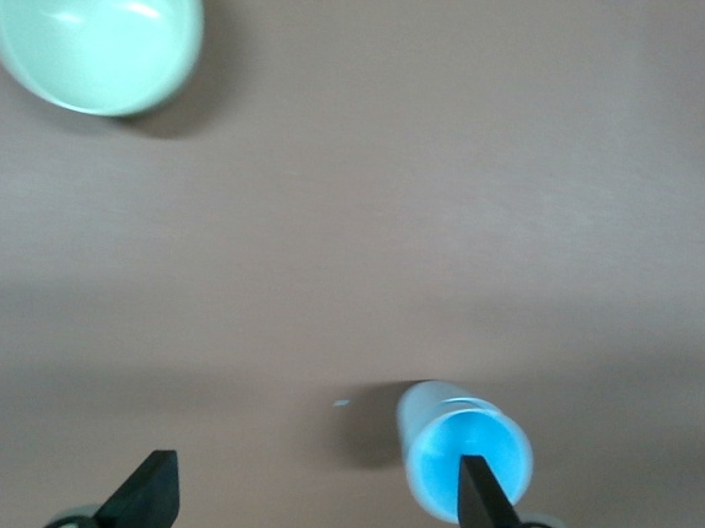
Input: Tell me the sideways distance I'd have to cover to line up with the pale green bowl at (x=92, y=50). Measure in centimeters. Use signs: + is right.
Output: -18.3
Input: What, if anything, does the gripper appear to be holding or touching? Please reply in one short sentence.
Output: One finger of the gripper overlaps the opening of a blue cup, although it is unclear whether they are in contact.
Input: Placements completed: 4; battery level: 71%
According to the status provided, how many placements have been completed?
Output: 4 placements
Input: Vertically, in the gripper's view, how far is the pale green bowl at (x=92, y=50) from the jaws' center line in centimeters? Count up as positive.
Output: +23.2
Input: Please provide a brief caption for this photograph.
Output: Gripper above a tabletop with tableware
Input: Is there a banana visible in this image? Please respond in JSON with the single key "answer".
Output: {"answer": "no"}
